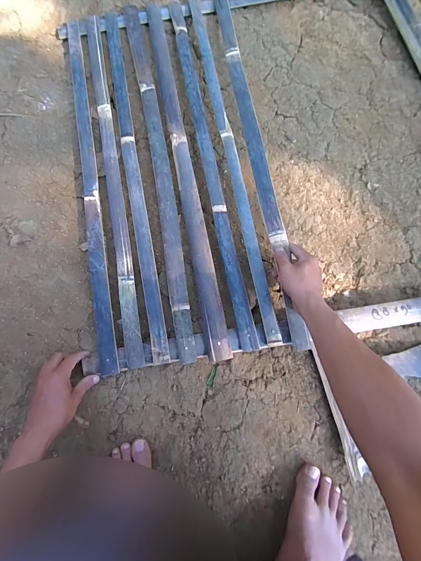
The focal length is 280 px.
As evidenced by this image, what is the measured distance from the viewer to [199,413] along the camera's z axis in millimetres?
552

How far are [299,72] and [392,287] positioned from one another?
0.574 meters

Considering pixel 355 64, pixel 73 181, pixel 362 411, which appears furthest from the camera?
pixel 355 64

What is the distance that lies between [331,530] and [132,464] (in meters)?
0.336

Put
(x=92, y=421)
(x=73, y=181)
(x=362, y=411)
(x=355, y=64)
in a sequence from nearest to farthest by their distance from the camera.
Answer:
(x=362, y=411)
(x=92, y=421)
(x=73, y=181)
(x=355, y=64)

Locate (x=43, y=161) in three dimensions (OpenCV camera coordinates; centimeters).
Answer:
(-40.1, -28.5, 61.9)

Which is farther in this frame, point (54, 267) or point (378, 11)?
point (378, 11)

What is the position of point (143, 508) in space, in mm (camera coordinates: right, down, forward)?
(-120, 384, 504)

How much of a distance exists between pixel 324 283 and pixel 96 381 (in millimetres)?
493

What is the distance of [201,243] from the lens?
570mm

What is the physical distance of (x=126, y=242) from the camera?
0.573 metres

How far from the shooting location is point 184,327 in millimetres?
546

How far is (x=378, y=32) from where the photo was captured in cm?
75.4

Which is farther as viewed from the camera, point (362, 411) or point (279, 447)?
point (279, 447)

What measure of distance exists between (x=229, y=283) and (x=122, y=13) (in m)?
0.774

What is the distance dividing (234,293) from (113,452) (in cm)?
36.6

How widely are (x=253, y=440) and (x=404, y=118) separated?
2.609 feet

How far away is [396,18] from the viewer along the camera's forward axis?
0.754 meters

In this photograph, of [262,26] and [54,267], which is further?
[262,26]

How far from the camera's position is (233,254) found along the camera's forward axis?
58.1 centimetres

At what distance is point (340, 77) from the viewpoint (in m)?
0.722

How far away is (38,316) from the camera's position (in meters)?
0.563

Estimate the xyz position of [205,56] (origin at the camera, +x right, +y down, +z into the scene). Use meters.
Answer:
(-0.017, -0.558, 0.665)
